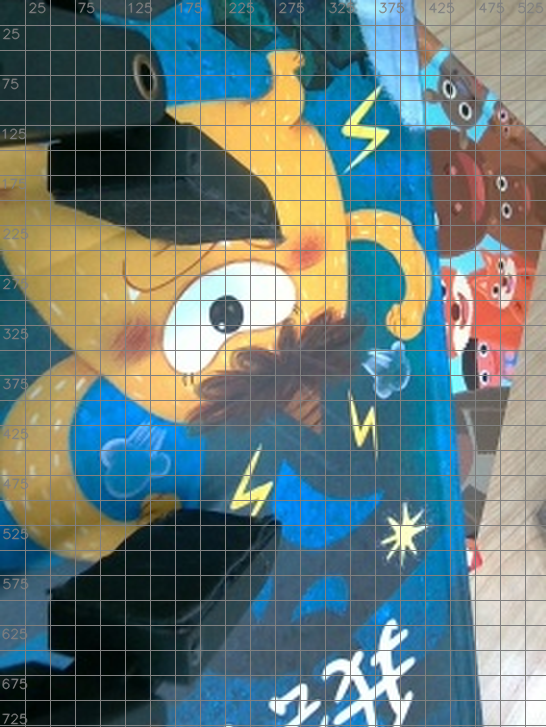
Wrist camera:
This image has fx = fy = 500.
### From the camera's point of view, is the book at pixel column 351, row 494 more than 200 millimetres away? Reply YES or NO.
NO

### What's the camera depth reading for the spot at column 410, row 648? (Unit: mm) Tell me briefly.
That's 146 millimetres.

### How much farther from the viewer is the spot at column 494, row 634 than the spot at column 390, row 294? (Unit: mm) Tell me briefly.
by 77 millimetres

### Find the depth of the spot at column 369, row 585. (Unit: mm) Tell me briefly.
Roughly 137 millimetres from the viewpoint.

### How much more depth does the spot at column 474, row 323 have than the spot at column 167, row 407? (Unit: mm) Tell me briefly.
About 63 millimetres further away.

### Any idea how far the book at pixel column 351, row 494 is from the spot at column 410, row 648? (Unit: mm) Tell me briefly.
The distance is about 53 millimetres.

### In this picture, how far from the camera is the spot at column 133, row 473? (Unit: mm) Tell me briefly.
It's about 102 millimetres away.

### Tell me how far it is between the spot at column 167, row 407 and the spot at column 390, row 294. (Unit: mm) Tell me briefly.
About 70 millimetres apart.

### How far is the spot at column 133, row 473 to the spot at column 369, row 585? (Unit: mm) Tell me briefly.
Around 75 millimetres, point to point.

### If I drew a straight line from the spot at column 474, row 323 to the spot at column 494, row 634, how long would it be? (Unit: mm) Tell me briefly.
About 139 millimetres.

